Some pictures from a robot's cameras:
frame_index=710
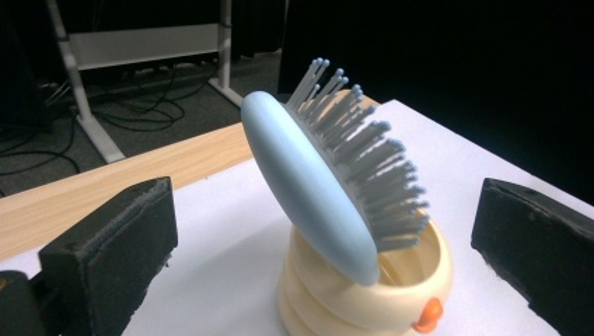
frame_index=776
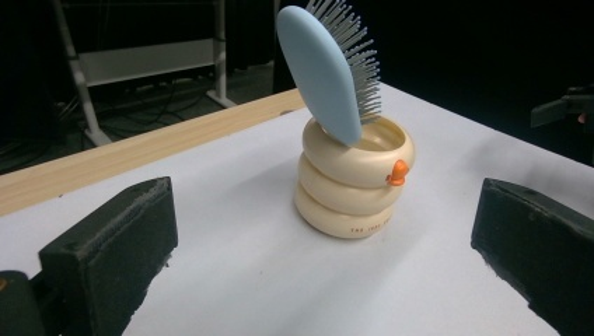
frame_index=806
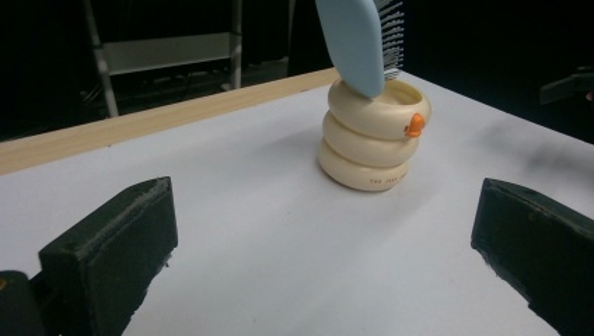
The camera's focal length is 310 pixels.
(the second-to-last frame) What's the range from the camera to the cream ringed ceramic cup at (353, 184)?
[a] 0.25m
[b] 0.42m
a
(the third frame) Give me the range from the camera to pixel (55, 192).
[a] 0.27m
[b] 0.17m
a
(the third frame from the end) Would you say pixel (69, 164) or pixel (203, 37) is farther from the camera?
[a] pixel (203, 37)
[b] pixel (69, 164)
a
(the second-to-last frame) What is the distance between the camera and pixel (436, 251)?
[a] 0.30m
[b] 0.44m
a
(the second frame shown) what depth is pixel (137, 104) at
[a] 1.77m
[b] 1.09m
a
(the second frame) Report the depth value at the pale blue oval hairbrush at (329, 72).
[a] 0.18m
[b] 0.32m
a
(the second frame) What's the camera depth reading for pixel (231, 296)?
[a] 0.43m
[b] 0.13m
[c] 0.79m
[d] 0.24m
d
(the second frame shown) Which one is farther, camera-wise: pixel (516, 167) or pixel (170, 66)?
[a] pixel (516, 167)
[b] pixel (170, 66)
b
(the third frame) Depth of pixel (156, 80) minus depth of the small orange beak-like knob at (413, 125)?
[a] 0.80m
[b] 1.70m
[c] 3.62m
b
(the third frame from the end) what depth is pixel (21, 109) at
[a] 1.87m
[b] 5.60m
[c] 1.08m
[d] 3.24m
c
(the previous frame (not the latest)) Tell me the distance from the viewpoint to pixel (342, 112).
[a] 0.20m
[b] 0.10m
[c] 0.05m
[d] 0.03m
a
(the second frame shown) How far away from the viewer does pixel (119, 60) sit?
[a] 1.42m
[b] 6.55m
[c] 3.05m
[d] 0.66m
a
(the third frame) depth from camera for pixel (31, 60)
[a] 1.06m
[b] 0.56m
a
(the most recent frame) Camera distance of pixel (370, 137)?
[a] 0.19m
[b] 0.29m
b
